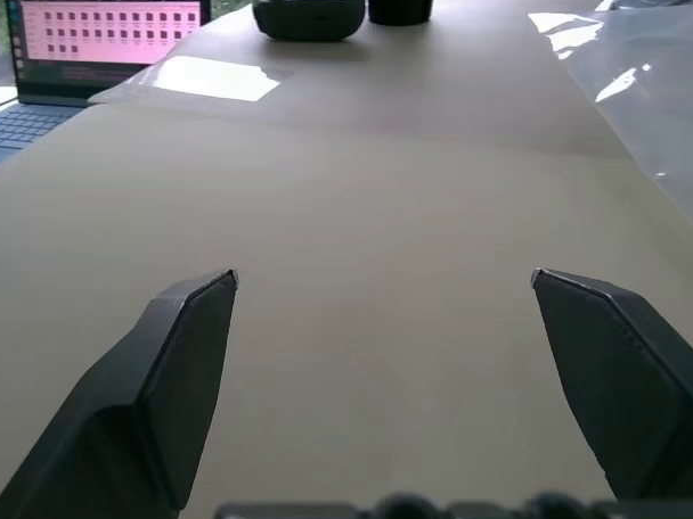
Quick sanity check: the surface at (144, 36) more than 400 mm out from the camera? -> yes
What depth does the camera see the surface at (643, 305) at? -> About 73 mm from the camera.
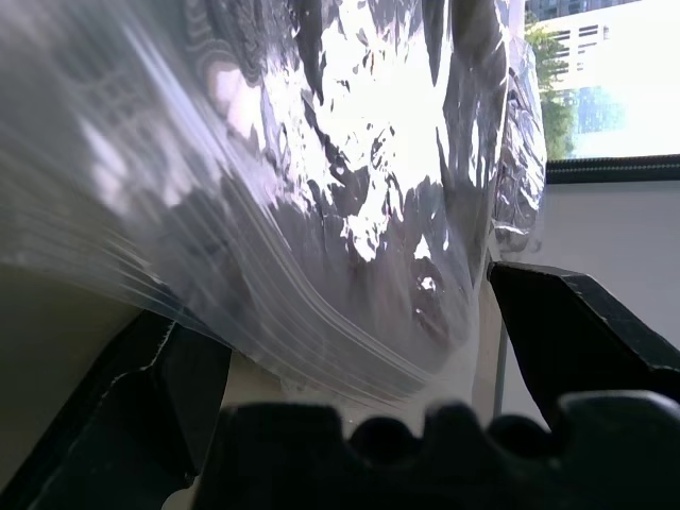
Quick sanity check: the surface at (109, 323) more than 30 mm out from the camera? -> yes
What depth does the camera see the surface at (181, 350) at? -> About 67 mm from the camera.
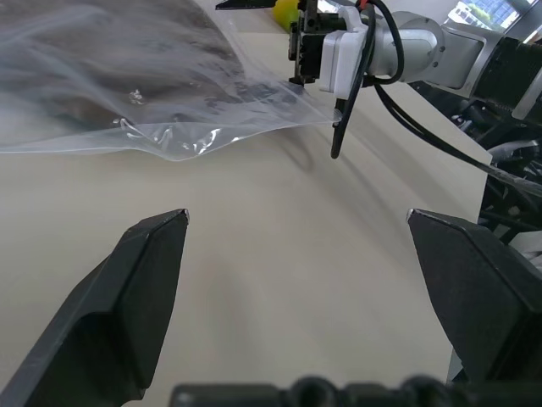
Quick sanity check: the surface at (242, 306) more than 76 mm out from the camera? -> yes
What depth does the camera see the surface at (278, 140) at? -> About 276 mm from the camera.
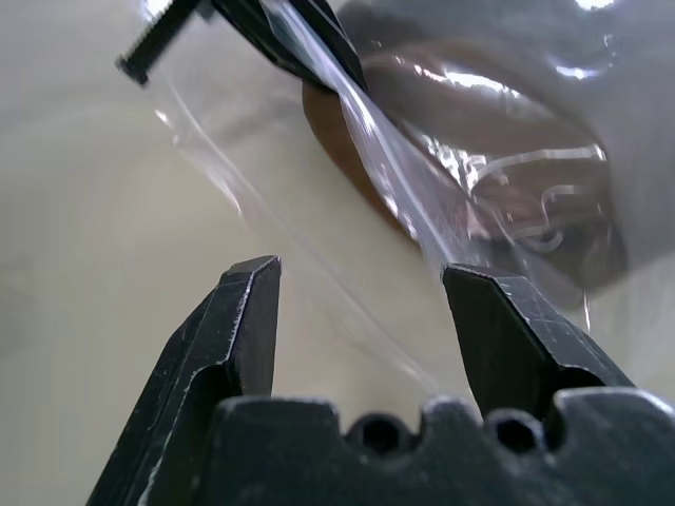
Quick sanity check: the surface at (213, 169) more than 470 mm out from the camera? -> no
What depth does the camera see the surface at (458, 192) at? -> About 189 mm from the camera.
